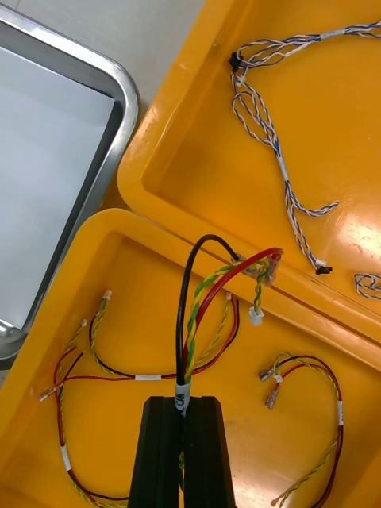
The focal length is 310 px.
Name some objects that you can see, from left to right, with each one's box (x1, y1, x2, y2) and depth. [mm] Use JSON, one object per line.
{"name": "yellow plastic tray", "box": [0, 210, 381, 508], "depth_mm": 268}
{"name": "metal tray", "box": [0, 4, 139, 369], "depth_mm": 230}
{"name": "white paper sheet", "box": [0, 48, 114, 328], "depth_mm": 254}
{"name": "yellow plastic tray", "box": [118, 0, 381, 343], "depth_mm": 261}
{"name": "blue white wire harness", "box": [229, 21, 381, 275], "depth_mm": 250}

